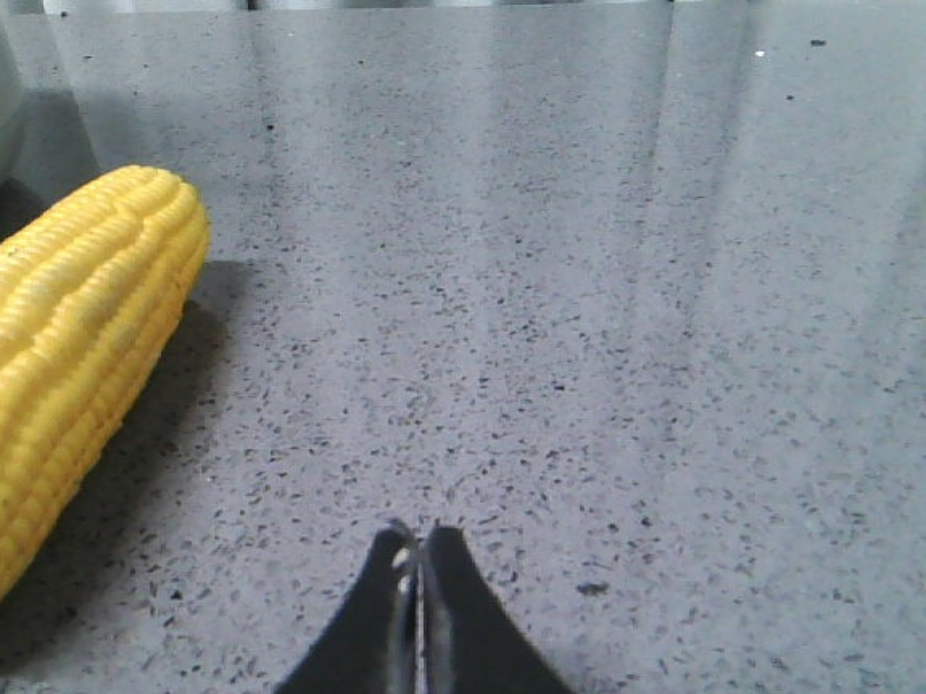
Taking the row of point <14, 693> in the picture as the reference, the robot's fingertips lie above it.
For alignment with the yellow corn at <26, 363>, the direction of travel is left.
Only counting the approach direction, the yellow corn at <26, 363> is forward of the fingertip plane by 50mm.
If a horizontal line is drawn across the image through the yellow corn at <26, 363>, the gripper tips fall below it.
